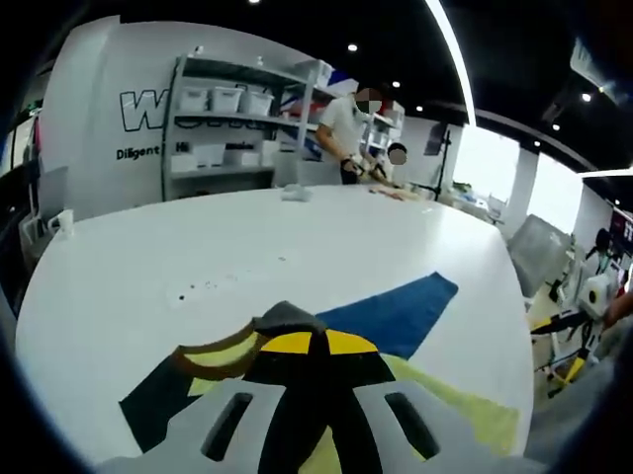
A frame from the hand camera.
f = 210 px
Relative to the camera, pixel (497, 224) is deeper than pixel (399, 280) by 3.20 m.
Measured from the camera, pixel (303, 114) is 2.13 m away.
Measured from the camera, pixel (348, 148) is 1.52 m away.
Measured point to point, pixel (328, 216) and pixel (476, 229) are 0.96 m apart.
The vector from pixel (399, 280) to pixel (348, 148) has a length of 1.33 m.
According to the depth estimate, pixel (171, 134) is 1.27 m from the camera.
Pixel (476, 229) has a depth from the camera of 1.03 m.
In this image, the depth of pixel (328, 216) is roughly 0.77 m.
